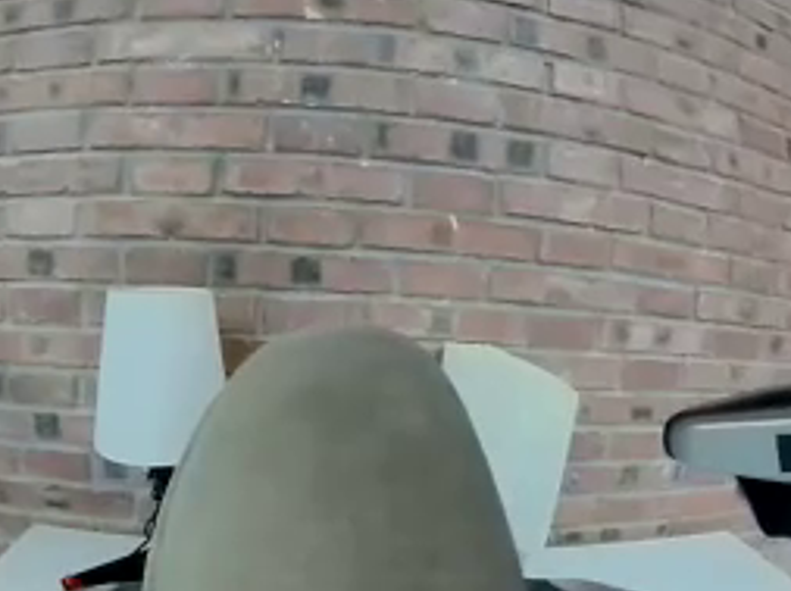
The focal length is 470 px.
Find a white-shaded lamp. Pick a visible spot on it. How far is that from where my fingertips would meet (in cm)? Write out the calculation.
Where the fingertips would meet: at (385, 570), depth ~ 11.0 cm
White-shaded lamp: at (157, 351), depth ~ 45.5 cm
Ahead = object depth - fingertip depth = 45.5 - 11.0 = 34.5 cm
Right of the fingertips ~ -20.4 cm
Down from the fingertips ~ -5.6 cm
Straight-line distance = sqrt(ahead**2 + right**2 + down**2) = sqrt(34.5**2 + (-20.4)**2 + (-5.6)**2) = 40.5 cm
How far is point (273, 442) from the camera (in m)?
0.089
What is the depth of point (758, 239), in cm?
65.0
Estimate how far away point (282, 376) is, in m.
0.104
